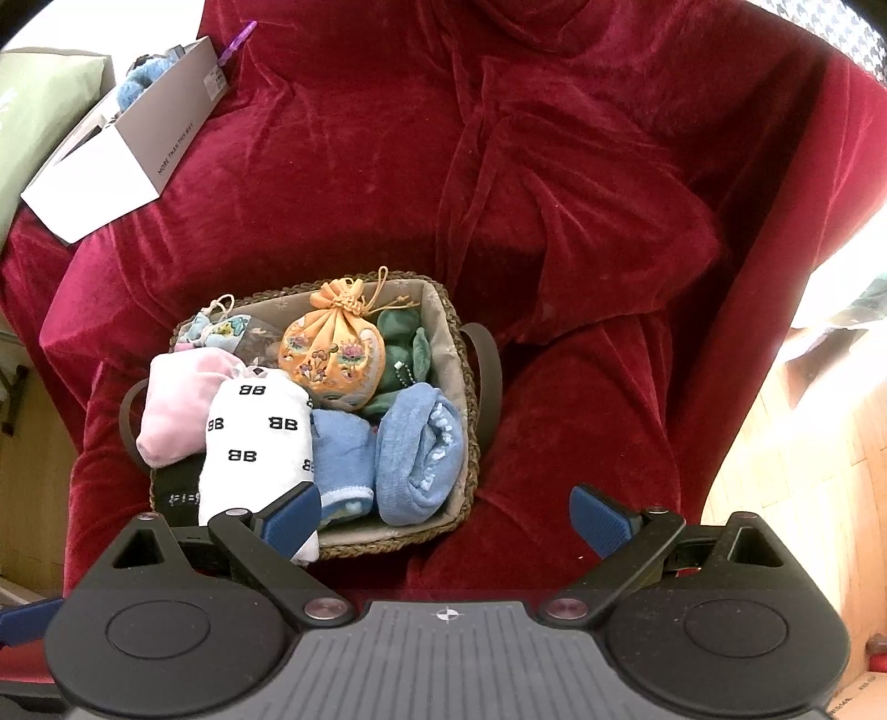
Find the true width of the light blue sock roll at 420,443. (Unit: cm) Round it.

approx. 5 cm

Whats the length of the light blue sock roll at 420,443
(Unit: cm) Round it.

approx. 8 cm

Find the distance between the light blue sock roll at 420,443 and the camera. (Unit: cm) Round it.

approx. 23 cm

